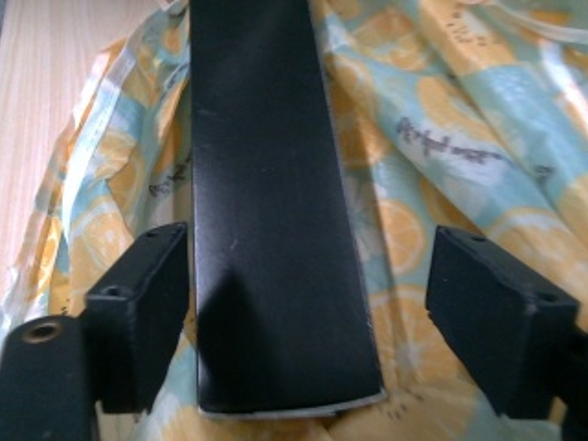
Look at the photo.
sensor-to-spot at pixel (122, 186) distance: 5.9 in
the spot at pixel (311, 283) camera distance: 5.2 in
the spot at pixel (158, 217) range from camera: 6.9 in
nearer of the spot at pixel (81, 79) and the spot at pixel (508, 96): the spot at pixel (508, 96)
distance from the spot at pixel (158, 217) to the spot at pixel (508, 96): 5.7 in
